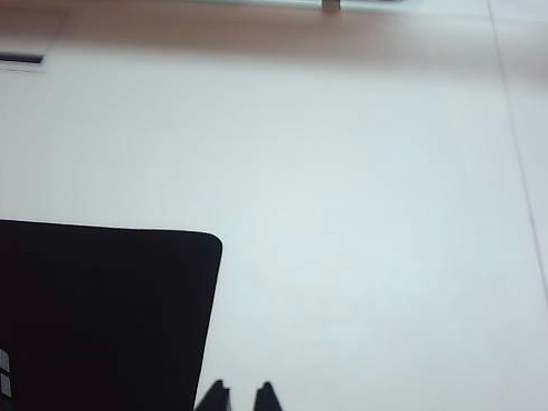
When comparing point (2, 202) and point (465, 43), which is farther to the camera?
point (465, 43)

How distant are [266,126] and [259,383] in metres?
0.263

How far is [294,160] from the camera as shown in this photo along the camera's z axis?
501 mm

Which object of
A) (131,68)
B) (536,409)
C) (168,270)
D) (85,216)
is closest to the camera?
(536,409)

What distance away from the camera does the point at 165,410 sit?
36.5 centimetres

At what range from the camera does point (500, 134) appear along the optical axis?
1.698ft

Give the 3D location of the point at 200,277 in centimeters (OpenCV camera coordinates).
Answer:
(-6.1, 6.0, 42.5)

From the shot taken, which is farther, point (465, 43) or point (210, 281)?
point (465, 43)

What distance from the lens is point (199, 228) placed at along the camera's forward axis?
17.97 inches

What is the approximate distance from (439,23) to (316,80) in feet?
0.619

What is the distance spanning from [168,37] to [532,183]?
1.431 feet

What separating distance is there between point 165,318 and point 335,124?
0.261 meters

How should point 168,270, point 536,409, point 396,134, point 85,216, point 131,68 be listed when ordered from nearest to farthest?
point 536,409, point 168,270, point 85,216, point 396,134, point 131,68

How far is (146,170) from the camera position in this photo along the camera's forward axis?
49.5cm

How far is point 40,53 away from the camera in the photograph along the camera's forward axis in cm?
59.4

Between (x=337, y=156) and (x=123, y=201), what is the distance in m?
0.210

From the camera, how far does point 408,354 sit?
0.388 meters

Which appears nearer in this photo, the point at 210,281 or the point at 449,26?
the point at 210,281

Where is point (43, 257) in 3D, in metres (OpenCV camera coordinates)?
(-0.195, 0.044, 0.439)

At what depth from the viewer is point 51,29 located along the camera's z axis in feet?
2.032

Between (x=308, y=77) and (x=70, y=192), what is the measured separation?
0.279 metres

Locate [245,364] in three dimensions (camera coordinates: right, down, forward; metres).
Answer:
(-0.022, 0.121, 0.385)

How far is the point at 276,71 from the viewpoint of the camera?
57.5 cm
